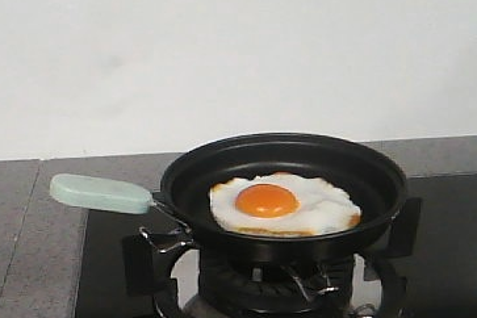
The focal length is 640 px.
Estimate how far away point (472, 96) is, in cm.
69.7
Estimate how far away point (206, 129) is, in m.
0.705
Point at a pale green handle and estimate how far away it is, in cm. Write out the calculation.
Location: (72, 189)
Edge pixels: (51, 187), (151, 200)
Size in pixels = sqrt((151 - 51)^2 + (200 - 187)^2) = 101 px
True size: about 6.3 cm
Depth = focal length * true size / size in pixels = 640 * 6.3 / 101 = 39.9 cm
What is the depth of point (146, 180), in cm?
66.1
